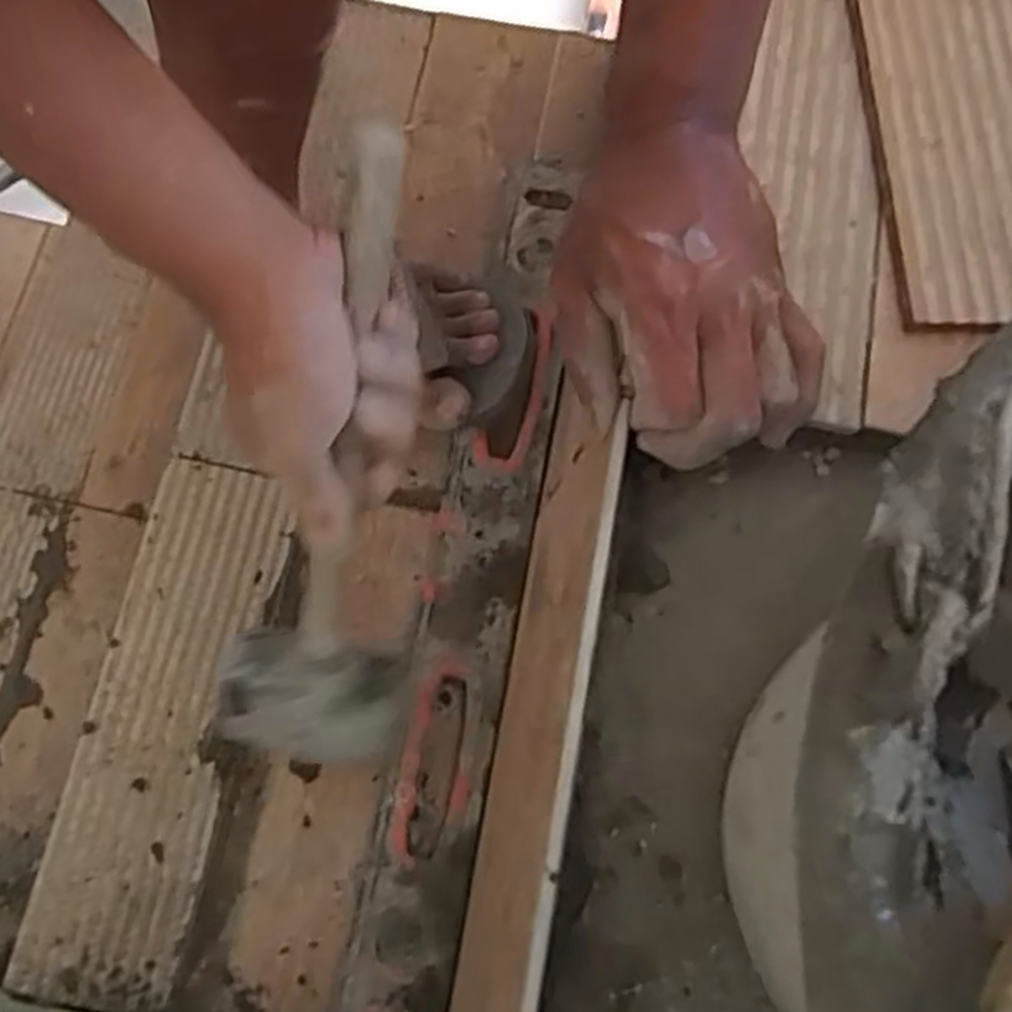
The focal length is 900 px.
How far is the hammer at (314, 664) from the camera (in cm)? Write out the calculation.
Edge pixels: (400, 128), (241, 743)
True span parallel to the image plane ≈ 28.4 cm
Apparent span = √((400 − 241)² + (743 − 128)²) = 635 px
Depth = focal length × true span ÷ apparent span = 900 × 28.4 ÷ 635 = 40.3 cm
